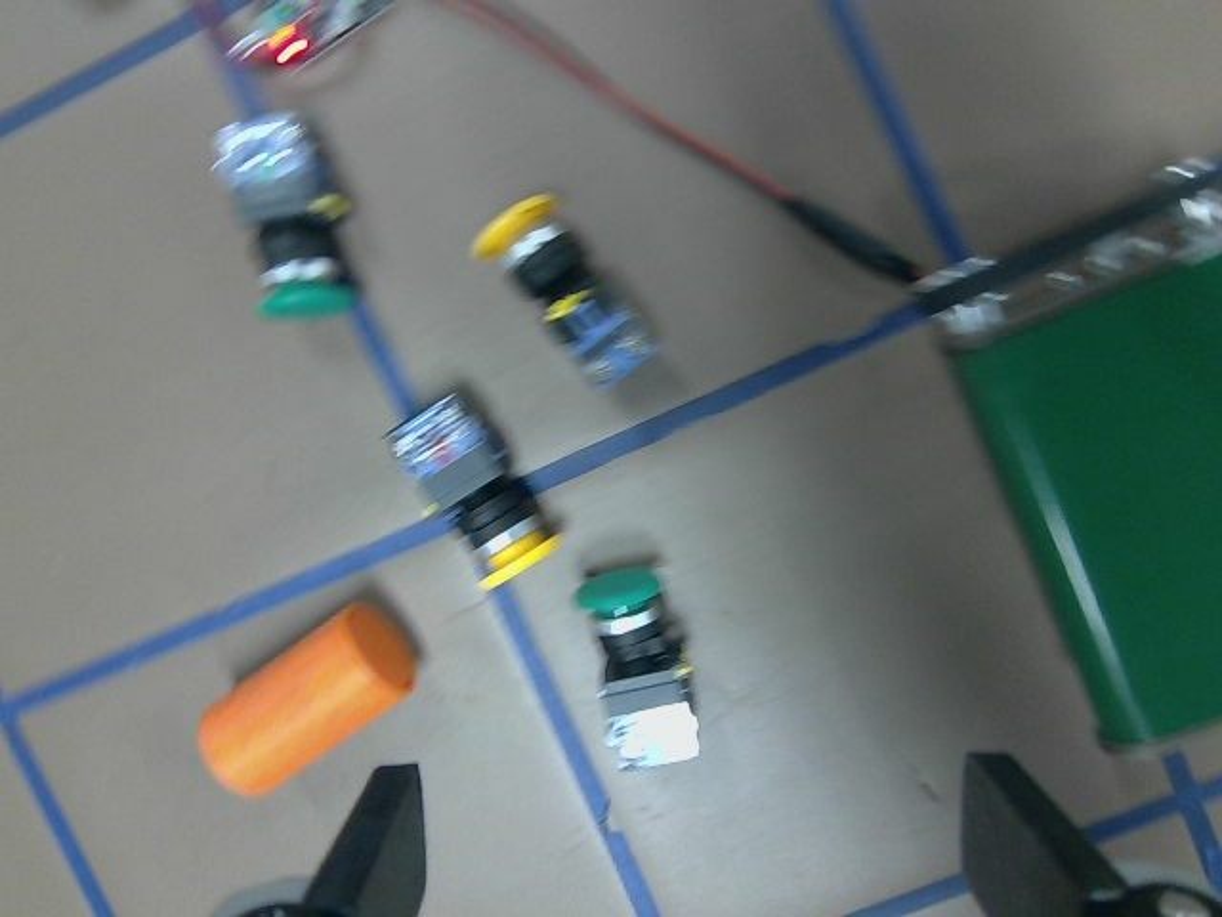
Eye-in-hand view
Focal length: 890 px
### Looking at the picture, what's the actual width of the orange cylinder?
Maybe 1.7in.

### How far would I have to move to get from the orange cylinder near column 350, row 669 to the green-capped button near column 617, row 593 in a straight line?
4.4in or so.

